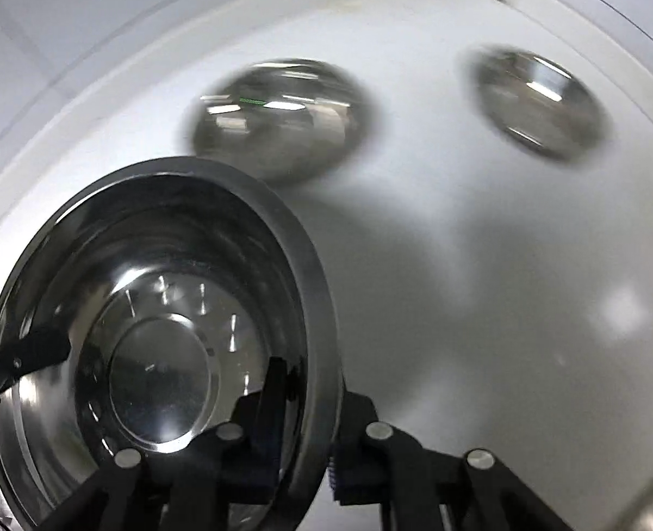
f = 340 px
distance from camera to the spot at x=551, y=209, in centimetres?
19.0 centimetres
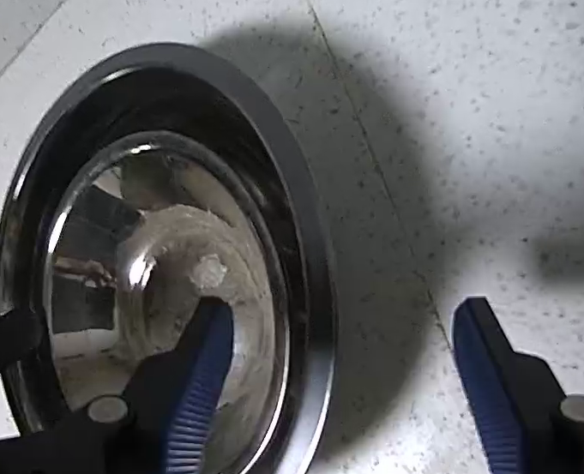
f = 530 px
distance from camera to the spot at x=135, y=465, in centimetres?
7.7 centimetres
